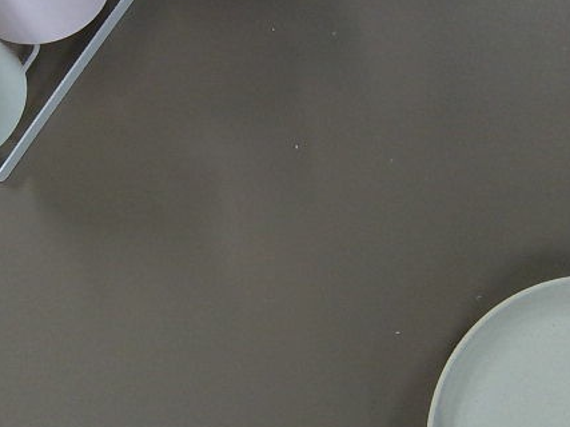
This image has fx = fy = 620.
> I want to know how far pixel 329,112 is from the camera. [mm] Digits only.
394
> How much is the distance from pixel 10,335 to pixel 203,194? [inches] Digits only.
5.8
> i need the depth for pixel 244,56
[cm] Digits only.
39.3
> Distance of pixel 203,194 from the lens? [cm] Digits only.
38.5
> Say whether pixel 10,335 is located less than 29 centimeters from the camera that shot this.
no
